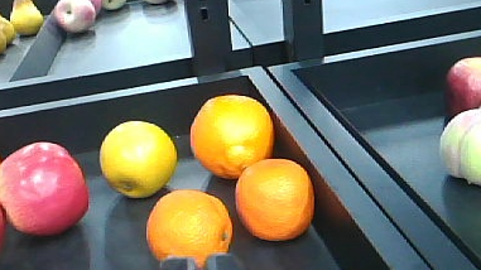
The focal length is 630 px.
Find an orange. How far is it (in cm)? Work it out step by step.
Location: (188, 228)
Endpoints: (149, 217), (231, 238)
Apparent size = √((231 - 149)² + (238 - 217)²) = 85 px
True size ≈ 7.4 cm
Depth = focal length · true size / apparent size = 630 · 7.4 / 85 = 54.8 cm
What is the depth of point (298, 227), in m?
0.564
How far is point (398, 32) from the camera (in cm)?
92.1
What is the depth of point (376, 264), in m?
0.452
